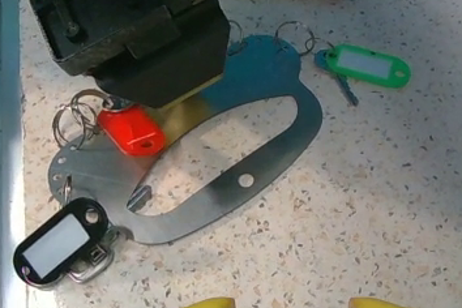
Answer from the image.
After a horizontal mirror of the image, is the black tag at (60, 244) found to the left or right of the red key at (131, 131)?
Options: right | left
Answer: right
Reading the photo row by row from the top, which of the green tag at (367, 64) or the red key at (131, 131) would you reach first?
Options: the green tag | the red key
Answer: the green tag
Seen by the camera, which item is not farther left, the red key at (131, 131) or the black tag at (60, 244)?
Options: the red key | the black tag
Answer: the red key
